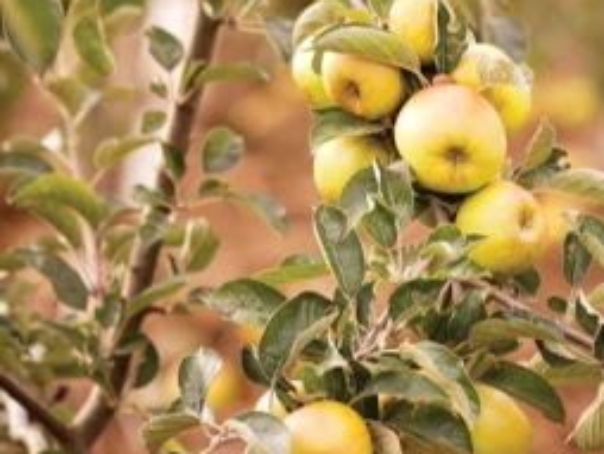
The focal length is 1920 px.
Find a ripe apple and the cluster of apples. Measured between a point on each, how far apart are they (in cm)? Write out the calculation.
Ripe apple: at (450, 139), depth ≈ 106.1 cm
Cluster of apples: at (481, 207), depth ≈ 109.2 cm
Difference in the image plane ≈ 4.4 cm
Depth difference = 109.2 - 106.1 = 3.1 cm
Distance = sqrt(difference in the image plane^2 + depth difference^2) = sqrt(4.4^2 + 3.1^2) = 5.4 cm
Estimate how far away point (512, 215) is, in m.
1.082
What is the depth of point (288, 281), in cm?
112.8
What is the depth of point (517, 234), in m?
1.079
